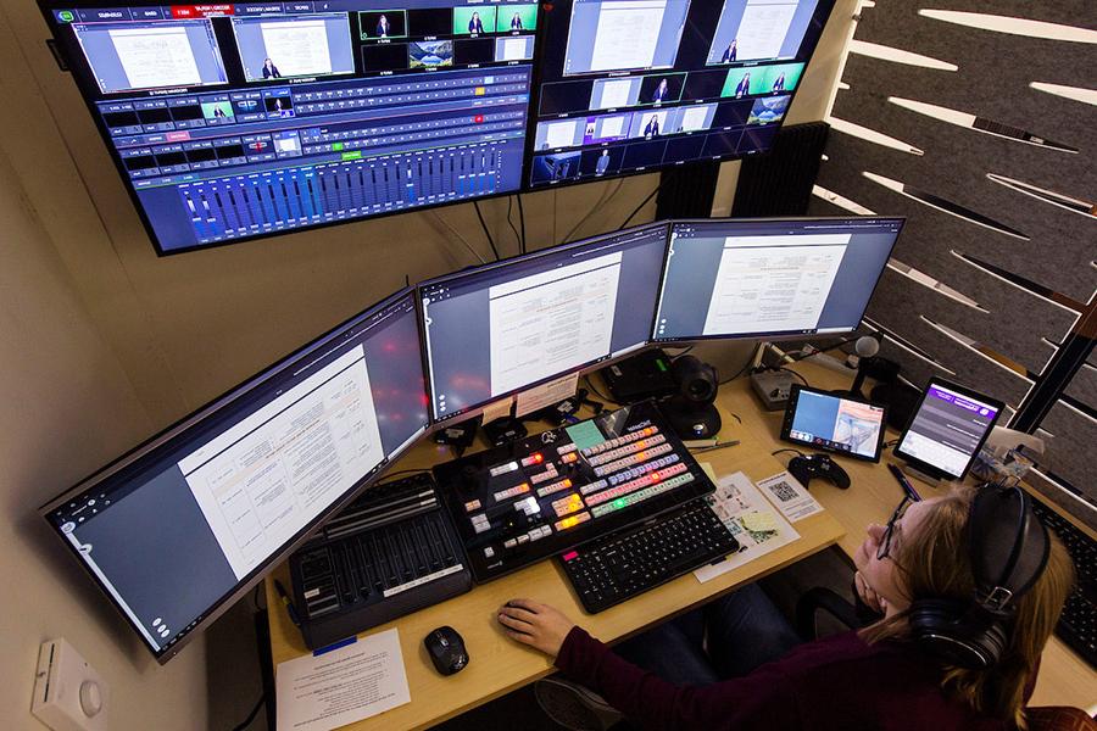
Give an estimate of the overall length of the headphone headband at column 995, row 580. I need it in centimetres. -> 19.3
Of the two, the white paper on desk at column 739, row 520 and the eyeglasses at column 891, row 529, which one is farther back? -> white paper on desk
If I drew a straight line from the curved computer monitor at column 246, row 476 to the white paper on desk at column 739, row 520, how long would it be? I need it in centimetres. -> 74.8
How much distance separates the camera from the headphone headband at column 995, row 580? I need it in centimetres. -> 77.8
